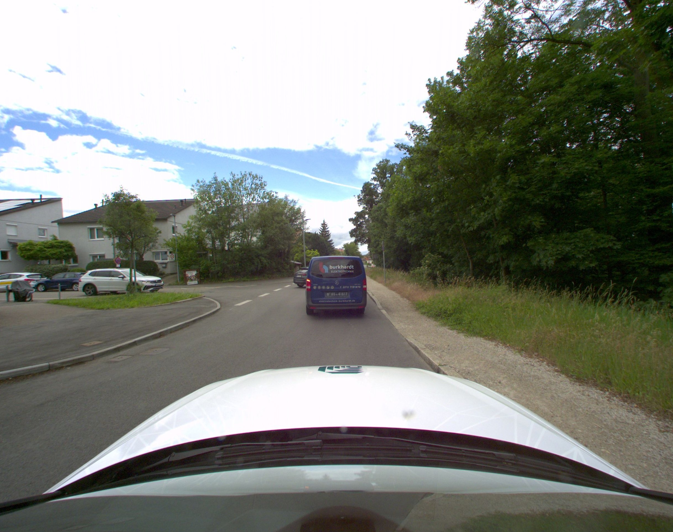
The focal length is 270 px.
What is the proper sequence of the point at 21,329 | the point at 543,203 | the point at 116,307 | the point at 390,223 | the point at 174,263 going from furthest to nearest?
1. the point at 174,263
2. the point at 390,223
3. the point at 116,307
4. the point at 543,203
5. the point at 21,329

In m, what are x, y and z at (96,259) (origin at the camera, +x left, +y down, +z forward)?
(22.92, -0.60, 25.57)

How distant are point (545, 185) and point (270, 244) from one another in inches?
1020

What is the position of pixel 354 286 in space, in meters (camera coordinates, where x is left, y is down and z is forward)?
(-0.50, 0.58, 7.78)

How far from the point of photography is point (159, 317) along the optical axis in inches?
312

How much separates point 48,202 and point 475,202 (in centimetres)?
4649

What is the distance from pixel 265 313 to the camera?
8.87 metres

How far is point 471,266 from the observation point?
16.0 metres

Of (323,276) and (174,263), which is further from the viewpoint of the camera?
(174,263)

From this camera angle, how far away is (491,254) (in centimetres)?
1118

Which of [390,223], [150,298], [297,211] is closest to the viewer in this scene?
[150,298]

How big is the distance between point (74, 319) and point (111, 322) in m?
1.80

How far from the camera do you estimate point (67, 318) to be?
8034mm

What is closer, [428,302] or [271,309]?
[428,302]

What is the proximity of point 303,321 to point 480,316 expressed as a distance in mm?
4422

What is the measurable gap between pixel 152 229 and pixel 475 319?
15.5 metres

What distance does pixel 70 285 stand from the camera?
20.0m

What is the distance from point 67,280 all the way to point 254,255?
14.0m

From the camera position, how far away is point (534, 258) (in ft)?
30.6

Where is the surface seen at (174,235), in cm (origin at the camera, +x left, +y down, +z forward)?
(1762, -325, 2912)

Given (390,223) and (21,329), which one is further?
(390,223)

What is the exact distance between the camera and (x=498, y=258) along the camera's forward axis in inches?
485

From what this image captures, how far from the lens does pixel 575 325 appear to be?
4.09 metres
